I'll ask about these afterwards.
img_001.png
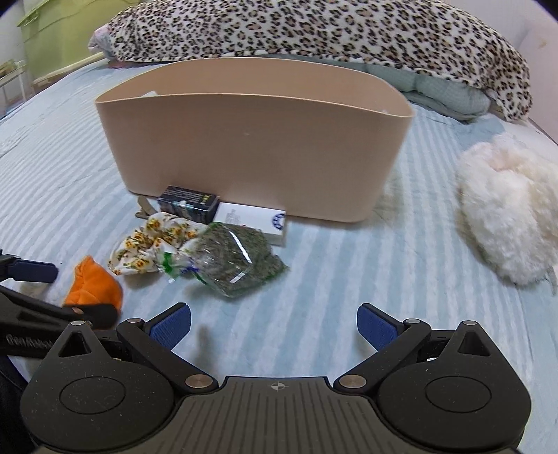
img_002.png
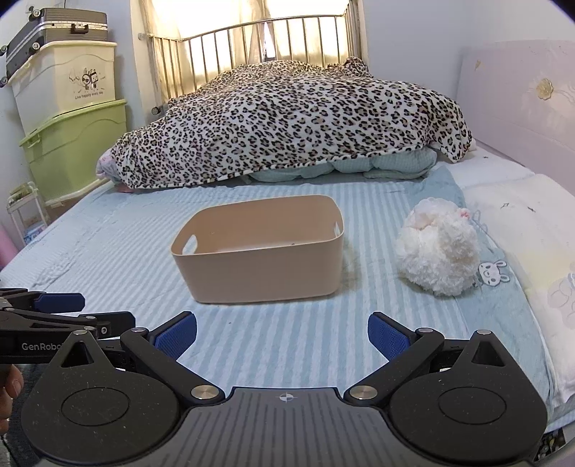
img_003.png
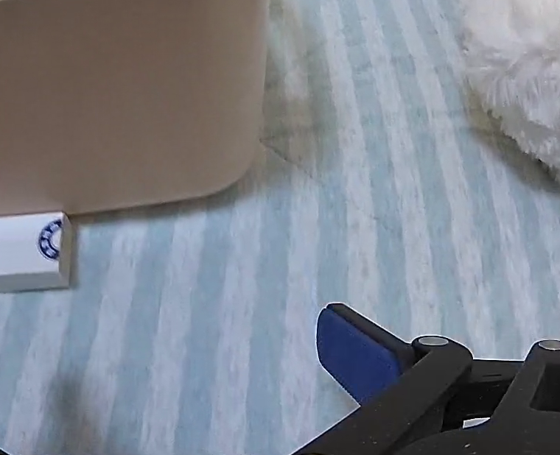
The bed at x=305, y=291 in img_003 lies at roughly 22.0 centimetres from the camera.
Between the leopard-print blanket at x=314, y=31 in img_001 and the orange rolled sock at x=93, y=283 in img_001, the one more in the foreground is the orange rolled sock.
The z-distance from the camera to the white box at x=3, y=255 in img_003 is 20.0 centimetres.
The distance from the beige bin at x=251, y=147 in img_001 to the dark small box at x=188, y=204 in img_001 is 7.4 centimetres.
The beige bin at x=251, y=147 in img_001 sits 18.4 centimetres from the camera.
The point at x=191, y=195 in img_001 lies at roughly 22.0 centimetres from the camera.
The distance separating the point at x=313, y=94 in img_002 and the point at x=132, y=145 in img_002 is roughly 78.5 centimetres.
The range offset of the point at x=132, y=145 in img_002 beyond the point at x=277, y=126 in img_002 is 14.9 centimetres.
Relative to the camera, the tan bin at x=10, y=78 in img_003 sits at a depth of 15.7 centimetres.
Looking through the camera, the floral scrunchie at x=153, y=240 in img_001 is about 19.0 centimetres away.
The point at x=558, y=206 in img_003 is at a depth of 25.3 centimetres.
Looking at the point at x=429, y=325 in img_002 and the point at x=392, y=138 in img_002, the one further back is the point at x=392, y=138 in img_002.
